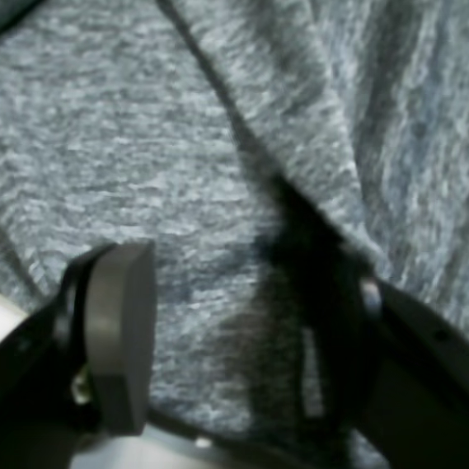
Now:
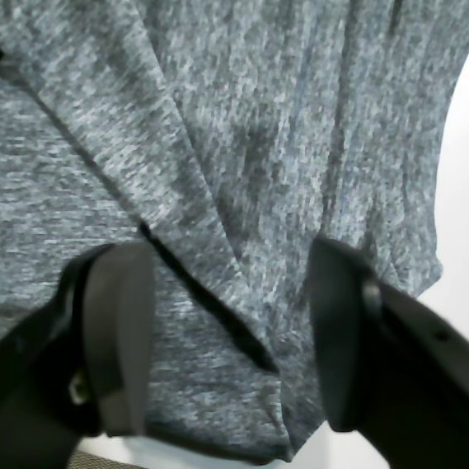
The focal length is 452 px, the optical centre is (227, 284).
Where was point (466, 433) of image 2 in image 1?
on the gripper
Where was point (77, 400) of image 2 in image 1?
on the gripper
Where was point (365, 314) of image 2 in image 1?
on the gripper
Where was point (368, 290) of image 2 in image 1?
on the gripper
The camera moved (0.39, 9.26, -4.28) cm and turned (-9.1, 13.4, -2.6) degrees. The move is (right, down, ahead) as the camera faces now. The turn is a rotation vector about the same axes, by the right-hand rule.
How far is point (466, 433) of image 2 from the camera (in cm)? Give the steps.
In image 1: it moves with the camera, so can't triangulate
Depth: about 6.3 cm
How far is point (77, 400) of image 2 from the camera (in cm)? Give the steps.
In image 1: it moves with the camera, so can't triangulate
Depth: about 8.8 cm
